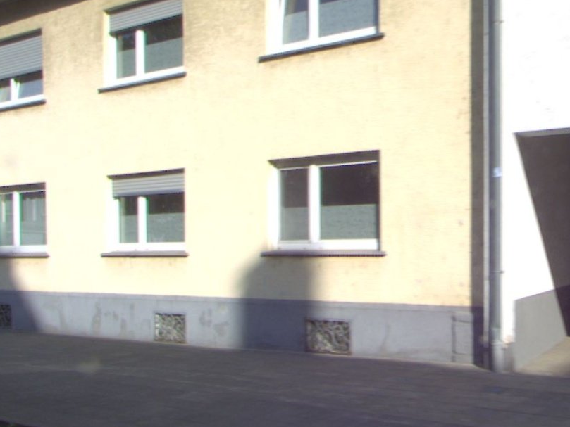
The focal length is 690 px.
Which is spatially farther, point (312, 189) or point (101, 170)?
point (101, 170)

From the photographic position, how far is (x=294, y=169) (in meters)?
10.3

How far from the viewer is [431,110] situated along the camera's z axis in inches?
337

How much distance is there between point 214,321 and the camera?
36.2 feet

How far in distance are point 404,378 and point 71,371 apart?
4.30 metres

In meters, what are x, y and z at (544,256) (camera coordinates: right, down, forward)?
(3.46, 0.54, 8.81)

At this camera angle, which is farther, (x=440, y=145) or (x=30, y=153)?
(x=30, y=153)

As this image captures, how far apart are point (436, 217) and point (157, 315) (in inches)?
215

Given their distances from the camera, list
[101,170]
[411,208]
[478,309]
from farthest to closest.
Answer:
[101,170] → [411,208] → [478,309]

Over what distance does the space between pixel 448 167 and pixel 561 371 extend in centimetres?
273

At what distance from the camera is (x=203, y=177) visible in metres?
11.3

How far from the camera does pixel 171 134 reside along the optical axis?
1184 cm

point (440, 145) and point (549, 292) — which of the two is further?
point (549, 292)

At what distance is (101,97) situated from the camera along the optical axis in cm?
1309

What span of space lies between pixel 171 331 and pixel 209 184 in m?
2.54

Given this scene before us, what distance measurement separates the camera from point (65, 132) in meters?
13.7

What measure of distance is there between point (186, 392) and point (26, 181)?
8415 millimetres

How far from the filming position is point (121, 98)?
12699 mm

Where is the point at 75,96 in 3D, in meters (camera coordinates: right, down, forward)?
(-3.61, -1.99, 13.60)

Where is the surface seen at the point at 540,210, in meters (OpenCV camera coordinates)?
(3.29, -0.05, 8.58)

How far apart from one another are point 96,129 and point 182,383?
6426 mm

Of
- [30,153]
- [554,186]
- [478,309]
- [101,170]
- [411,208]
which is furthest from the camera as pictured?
[30,153]

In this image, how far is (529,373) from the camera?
7261 mm
